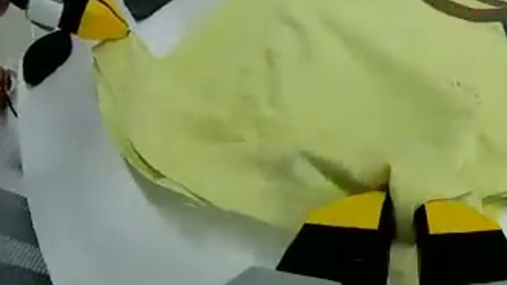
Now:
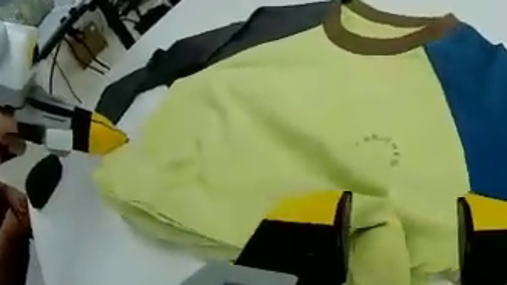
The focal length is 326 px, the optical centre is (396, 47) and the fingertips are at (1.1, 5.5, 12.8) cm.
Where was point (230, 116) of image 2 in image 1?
[308, 34]
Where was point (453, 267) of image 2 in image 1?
out of view
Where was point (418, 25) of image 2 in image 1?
[494, 4]
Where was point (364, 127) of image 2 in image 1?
[447, 74]
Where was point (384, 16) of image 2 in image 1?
out of view
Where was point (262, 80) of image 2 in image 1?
[344, 10]
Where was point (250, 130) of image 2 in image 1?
[332, 51]
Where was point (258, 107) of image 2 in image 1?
[340, 32]
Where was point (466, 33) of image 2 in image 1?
out of view
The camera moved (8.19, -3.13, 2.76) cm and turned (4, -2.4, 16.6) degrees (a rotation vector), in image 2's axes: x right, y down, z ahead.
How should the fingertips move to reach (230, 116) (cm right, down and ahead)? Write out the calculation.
Same point in image 1: (308, 34)
Lens distortion: too large to triangulate
Estimated depth ≈ 25.6 cm
Right of the camera ≈ -14.6 cm
Down from the camera ≈ 6.1 cm
Offset = (right, down, depth) - fingertips = (-14.6, 6.1, 25.6) - (1.1, 5.5, 12.8) = (-15.7, 0.6, 12.8) cm
Between the fingers? no
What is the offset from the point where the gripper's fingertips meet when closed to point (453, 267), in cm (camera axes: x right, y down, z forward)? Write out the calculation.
Same point in image 1: out of view, so can't triangulate
Estimated depth ≈ 13.3 cm
Right of the camera ≈ 2.8 cm
Down from the camera ≈ 10.9 cm
Offset = (right, down, depth) - fingertips = (2.8, 10.9, 13.3) - (1.1, 5.5, 12.8) = (1.7, 5.4, 0.5) cm
Between the fingers? no
